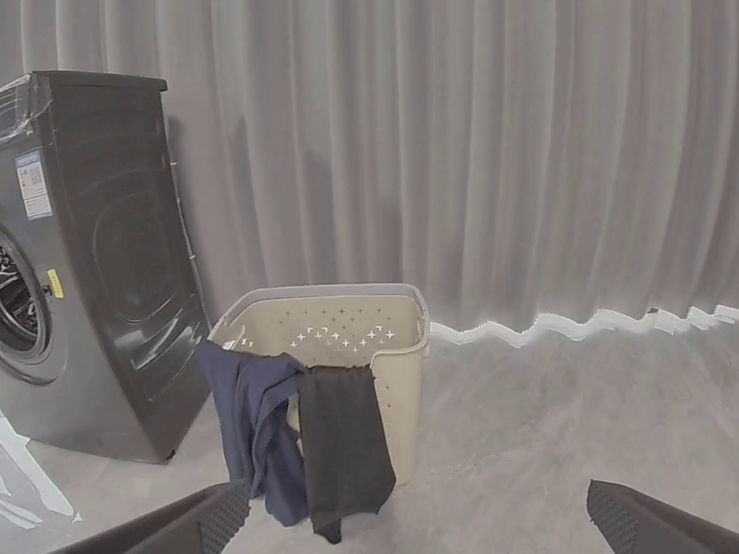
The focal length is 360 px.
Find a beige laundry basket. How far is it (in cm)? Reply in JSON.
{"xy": [373, 327], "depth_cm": 78.9}
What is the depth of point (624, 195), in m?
1.023
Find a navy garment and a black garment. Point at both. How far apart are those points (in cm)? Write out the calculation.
Navy garment: at (249, 418), depth ≈ 52.6 cm
Black garment: at (343, 443), depth ≈ 54.9 cm
Offset across the image ≈ 15.2 cm
Depth offset = 54.9 - 52.6 = 2.3 cm
Distance = sqrt(offset across the image^2 + depth offset^2) = sqrt(15.2^2 + 2.3^2) = 15.4 cm
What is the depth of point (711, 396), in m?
0.878
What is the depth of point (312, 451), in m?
0.536
